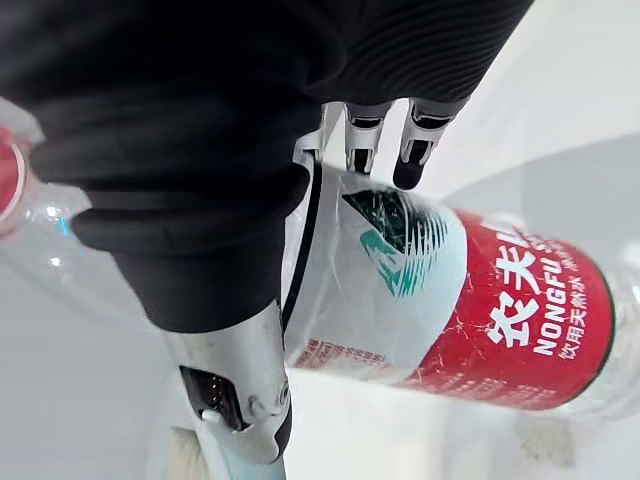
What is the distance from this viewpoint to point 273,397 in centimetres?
7.9

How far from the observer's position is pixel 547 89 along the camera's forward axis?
16.2 cm

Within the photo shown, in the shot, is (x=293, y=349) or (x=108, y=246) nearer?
(x=108, y=246)

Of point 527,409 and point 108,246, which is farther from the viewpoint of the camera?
point 527,409

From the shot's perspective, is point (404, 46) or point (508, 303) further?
point (508, 303)

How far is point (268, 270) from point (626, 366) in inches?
4.96

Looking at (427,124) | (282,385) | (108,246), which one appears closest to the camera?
(108,246)

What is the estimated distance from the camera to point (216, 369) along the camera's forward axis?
0.222ft

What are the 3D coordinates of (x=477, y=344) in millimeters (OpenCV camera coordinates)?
(52, 29, 95)

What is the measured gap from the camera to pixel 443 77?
73 millimetres

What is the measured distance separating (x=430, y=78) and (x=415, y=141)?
0.064 m

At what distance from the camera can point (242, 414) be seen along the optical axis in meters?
0.074

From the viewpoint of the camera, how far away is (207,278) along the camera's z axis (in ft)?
0.191

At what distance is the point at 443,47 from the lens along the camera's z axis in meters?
0.062

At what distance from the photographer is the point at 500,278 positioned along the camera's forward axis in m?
0.096

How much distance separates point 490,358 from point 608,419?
0.232 feet

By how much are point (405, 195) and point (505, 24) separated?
0.045 meters

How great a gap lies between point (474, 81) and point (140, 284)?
3.83 inches

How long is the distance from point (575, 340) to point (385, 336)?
65mm

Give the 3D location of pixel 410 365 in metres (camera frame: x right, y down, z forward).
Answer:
(0.032, 0.037, 0.098)

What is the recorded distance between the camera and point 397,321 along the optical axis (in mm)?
92

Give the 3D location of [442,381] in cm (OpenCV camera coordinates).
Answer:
(4.4, 4.4, 10.3)

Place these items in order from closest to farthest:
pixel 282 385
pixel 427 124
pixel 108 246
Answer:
pixel 108 246 < pixel 282 385 < pixel 427 124
